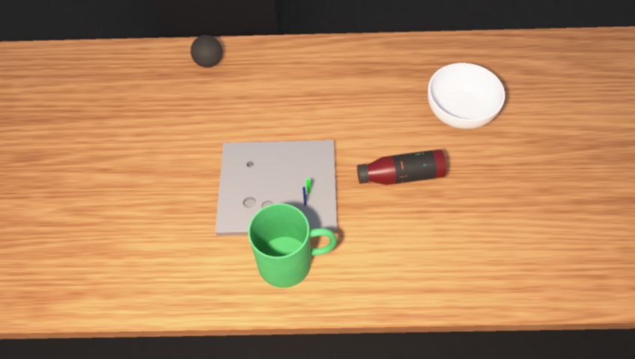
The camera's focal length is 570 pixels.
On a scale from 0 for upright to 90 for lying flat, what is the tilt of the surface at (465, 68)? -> approx. 6°
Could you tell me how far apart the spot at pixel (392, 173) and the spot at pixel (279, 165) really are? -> approx. 7.0 in
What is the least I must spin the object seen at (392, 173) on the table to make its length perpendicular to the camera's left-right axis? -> approx. 84°
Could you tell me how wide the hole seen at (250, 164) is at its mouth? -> approx. 0.5 in
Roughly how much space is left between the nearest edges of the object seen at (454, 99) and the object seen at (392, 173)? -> approx. 2.1 in
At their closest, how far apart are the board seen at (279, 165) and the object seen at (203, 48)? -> approx. 6.5 in
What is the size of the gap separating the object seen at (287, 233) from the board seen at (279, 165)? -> approx. 0.2 in
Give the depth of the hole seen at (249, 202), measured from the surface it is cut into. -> approx. 0.3 in
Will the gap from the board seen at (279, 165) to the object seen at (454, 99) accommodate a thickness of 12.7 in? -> no
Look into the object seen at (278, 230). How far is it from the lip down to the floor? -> approx. 3.8 in
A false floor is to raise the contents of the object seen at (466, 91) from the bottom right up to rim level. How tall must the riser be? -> approx. 1.7 in
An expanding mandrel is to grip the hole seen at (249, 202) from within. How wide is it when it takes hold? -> approx. 0.8 in
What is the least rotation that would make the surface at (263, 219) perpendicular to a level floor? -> approx. 0°
